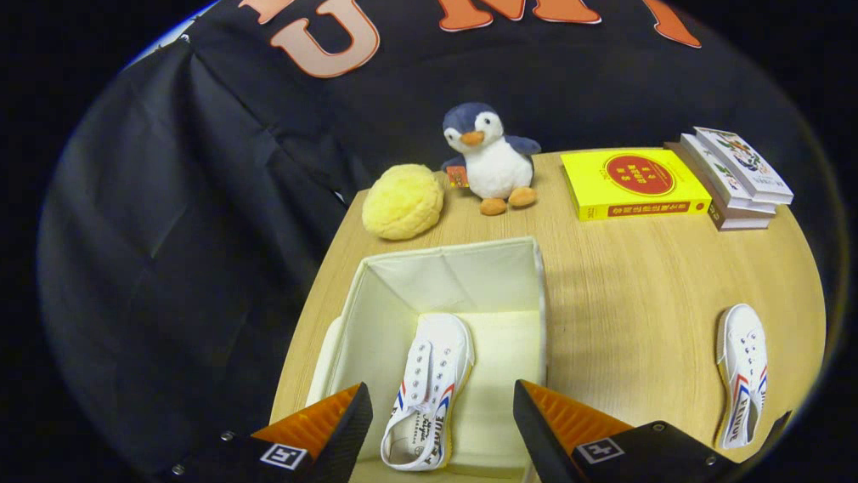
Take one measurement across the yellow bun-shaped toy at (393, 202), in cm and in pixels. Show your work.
True size ≈ 14.2 cm
Opposite edges: (364, 202), (442, 202)
Size in pixels = 442 - 364 = 78 px
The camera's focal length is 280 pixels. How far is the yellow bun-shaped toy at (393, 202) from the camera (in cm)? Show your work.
Distance = focal length · true size / size in pixels = 280 · 14.2 / 78 = 51.0 cm
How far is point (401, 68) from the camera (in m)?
0.49
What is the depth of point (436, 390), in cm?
28.6
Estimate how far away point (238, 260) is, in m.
0.71
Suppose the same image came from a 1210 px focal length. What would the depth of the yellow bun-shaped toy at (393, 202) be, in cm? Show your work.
Distance = focal length · true size / size in pixels = 1210 · 14.2 / 78 = 220.3 cm
